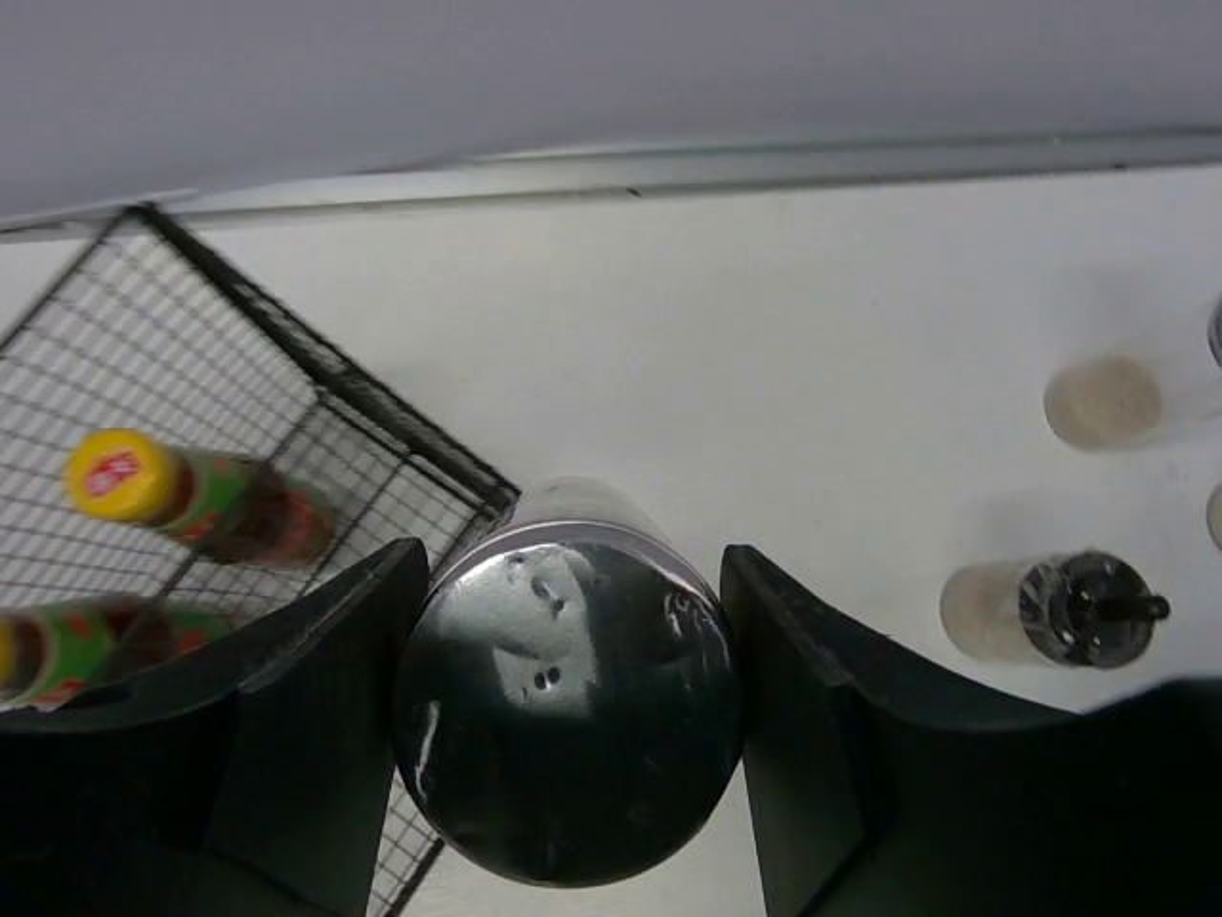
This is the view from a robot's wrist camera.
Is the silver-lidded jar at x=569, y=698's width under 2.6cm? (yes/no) no
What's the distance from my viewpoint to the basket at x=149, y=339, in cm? 49.7
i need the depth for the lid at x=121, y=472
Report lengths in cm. 25.5
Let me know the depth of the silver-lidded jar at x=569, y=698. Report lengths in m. 0.104
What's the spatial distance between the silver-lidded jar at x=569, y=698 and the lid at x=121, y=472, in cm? 22.3
